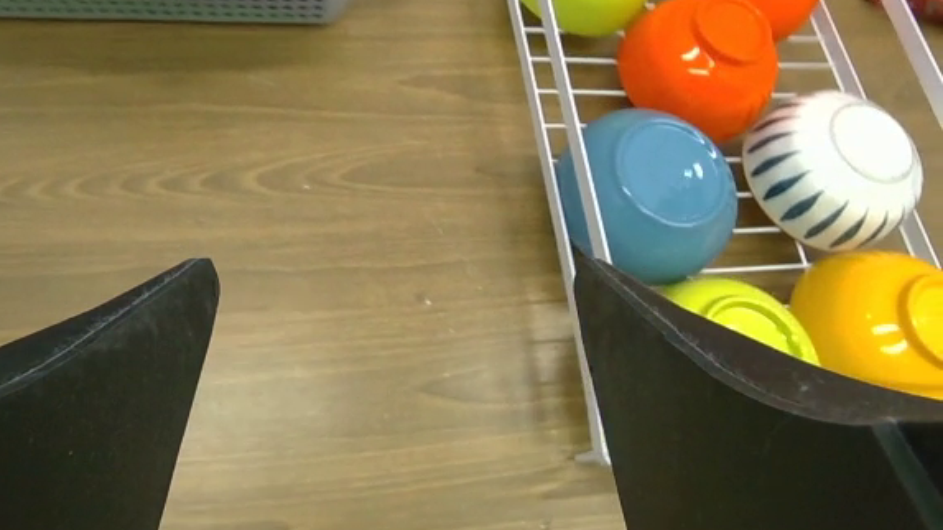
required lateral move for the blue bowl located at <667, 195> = right
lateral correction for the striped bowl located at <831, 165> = right
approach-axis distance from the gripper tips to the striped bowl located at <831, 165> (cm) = 18.5
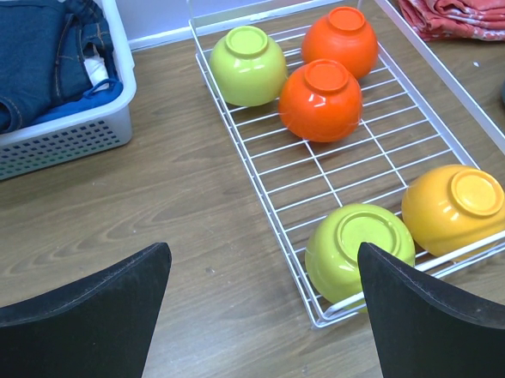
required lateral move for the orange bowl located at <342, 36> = right
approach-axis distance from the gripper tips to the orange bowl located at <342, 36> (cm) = 37.7
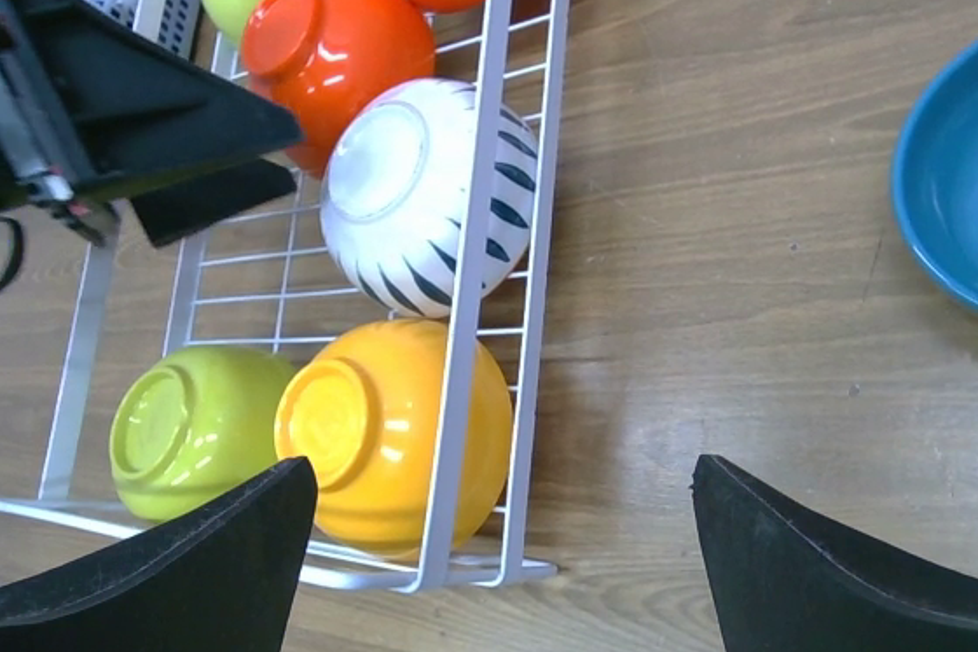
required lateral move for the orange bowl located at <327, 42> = left
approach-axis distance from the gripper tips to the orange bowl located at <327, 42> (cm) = 26.1
